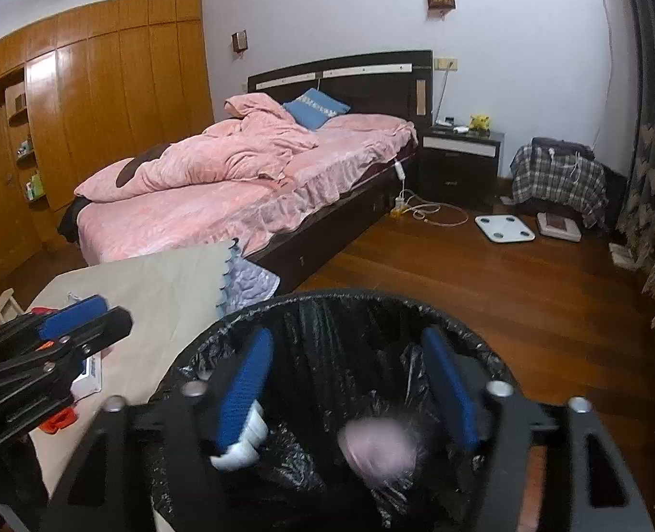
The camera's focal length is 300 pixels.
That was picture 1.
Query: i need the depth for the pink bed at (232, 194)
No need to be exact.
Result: 981 mm from the camera.
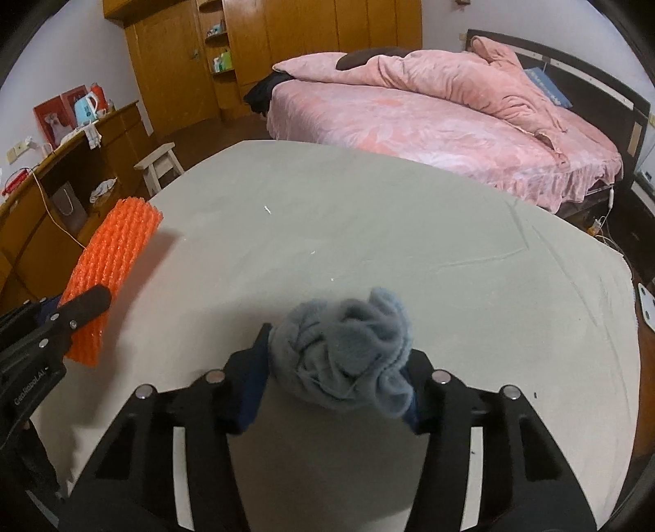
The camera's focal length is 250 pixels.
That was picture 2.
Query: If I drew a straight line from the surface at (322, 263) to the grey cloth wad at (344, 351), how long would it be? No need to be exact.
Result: That's roughly 86 mm.
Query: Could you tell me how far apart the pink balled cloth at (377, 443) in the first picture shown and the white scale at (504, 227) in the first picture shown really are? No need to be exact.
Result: Just about 1508 mm.
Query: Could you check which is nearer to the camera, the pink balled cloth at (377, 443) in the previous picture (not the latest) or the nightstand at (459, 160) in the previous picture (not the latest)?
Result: Should be the pink balled cloth.
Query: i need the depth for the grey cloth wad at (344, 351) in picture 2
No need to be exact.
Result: It's about 85 mm away.
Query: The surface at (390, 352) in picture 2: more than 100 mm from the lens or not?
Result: Nope.
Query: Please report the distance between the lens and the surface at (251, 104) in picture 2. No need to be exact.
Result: Its depth is about 1315 mm.
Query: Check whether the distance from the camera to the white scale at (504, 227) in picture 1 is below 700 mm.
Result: Nope.
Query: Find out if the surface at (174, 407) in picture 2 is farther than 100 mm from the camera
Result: Nope.
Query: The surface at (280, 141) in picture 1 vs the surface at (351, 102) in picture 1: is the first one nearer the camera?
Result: Yep.
